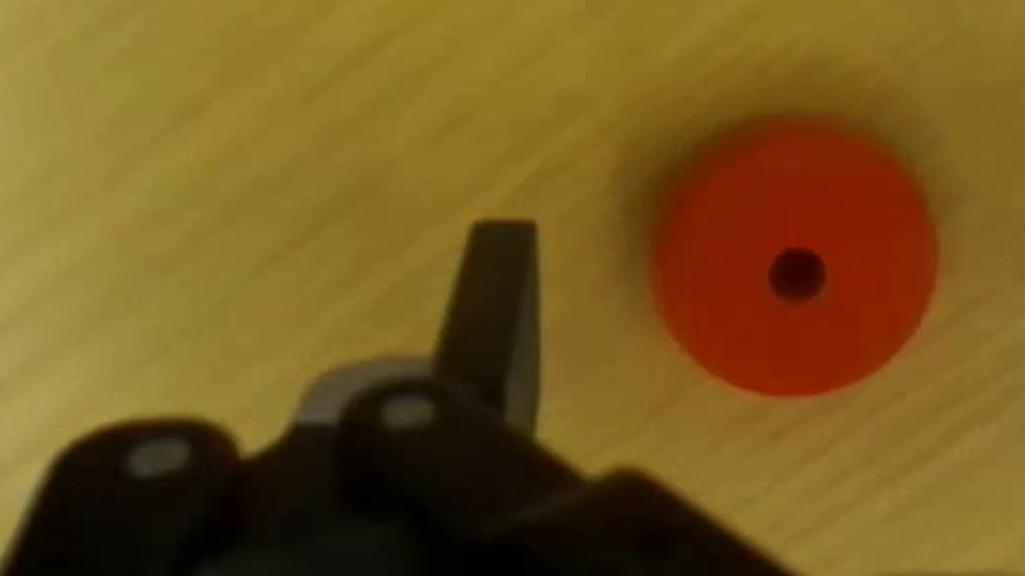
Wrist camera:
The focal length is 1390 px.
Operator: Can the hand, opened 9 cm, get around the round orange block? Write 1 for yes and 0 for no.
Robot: 1
